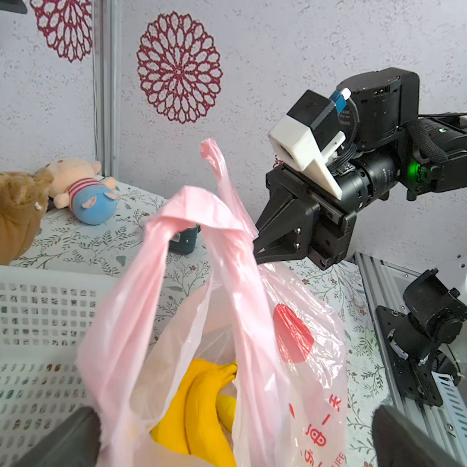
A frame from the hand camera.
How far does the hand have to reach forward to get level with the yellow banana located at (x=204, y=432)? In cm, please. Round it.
It's 11 cm.
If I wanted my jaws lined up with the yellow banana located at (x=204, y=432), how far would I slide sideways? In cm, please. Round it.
Approximately 4 cm left.
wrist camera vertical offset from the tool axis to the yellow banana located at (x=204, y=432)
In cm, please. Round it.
Shift 17 cm down to line up.
